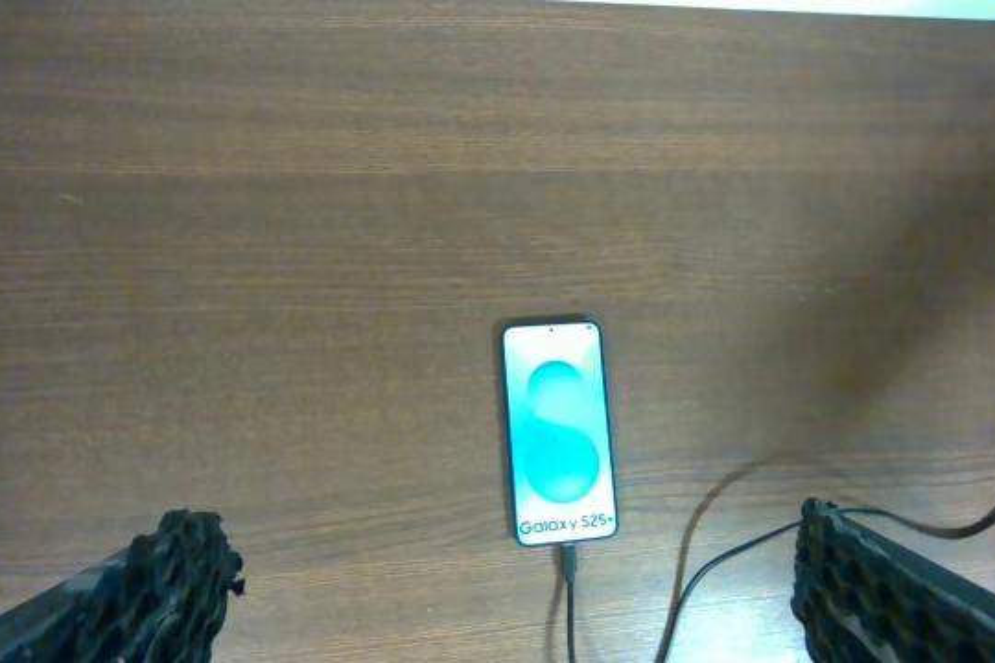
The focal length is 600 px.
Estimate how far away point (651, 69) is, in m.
0.500
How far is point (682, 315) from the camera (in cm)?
47.4
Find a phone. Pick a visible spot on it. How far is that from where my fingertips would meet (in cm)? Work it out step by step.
Where the fingertips would meet: pixel (511, 544), depth ~ 9.5 cm
Phone: pixel (550, 350), depth ~ 44.3 cm
Forward = object depth - fingertip depth = 44.3 - 9.5 = 34.8 cm
Right of the fingertips ~ 2.5 cm
Down from the fingertips ~ -2.0 cm
Distance = sqrt(forward**2 + right**2 + down**2) = sqrt(34.8**2 + 2.5**2 + (-2.0)**2) = 34.9 cm
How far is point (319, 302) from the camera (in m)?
0.430
